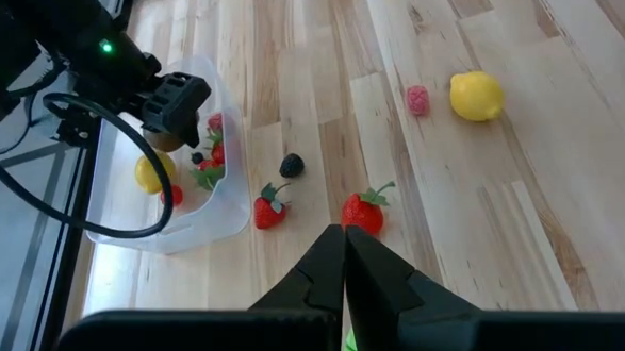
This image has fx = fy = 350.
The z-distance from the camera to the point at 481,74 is 311 mm.
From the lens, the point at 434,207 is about 302 mm away.
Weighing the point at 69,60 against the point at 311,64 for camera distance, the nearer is the point at 69,60.
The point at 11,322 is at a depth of 1519 mm.
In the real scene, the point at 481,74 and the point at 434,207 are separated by 129 mm, point to point.
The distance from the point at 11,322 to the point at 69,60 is 1854 mm.
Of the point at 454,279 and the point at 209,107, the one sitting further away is the point at 209,107.
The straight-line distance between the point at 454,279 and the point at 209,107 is 346 mm.
